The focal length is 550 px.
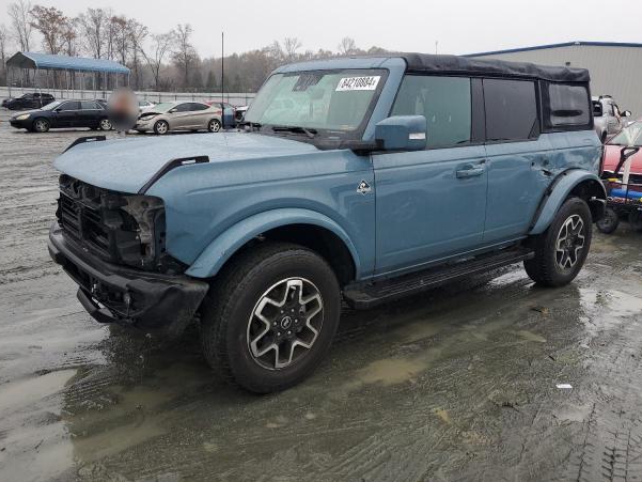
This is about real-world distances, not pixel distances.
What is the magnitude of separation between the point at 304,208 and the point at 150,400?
1505 millimetres

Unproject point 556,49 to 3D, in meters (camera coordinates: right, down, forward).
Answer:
(16.15, -13.15, 37.89)

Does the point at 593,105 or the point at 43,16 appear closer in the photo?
the point at 593,105

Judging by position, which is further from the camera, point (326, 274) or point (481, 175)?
point (481, 175)

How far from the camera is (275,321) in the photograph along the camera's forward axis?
332 centimetres

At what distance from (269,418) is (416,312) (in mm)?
2058

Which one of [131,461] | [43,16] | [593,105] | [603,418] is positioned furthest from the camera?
[43,16]

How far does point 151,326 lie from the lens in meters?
2.94

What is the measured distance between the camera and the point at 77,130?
24162 millimetres

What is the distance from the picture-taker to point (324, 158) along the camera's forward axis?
3.48 m

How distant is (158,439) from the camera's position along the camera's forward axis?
2.97 m

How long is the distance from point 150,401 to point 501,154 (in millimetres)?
3295

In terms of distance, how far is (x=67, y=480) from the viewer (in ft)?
8.63

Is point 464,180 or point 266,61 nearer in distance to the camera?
point 464,180

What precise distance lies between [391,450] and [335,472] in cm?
36

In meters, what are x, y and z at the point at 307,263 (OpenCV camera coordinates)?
(-0.09, 0.14, 3.36)

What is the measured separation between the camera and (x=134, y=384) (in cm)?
351

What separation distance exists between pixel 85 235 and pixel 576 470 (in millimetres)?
3123

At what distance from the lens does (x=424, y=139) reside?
364 cm

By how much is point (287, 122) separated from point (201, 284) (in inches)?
70.3

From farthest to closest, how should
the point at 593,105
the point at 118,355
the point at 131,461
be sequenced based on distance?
the point at 593,105
the point at 118,355
the point at 131,461

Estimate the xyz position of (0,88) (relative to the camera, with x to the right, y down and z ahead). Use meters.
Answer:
(-27.73, -13.22, 47.08)

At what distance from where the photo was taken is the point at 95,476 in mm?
2667
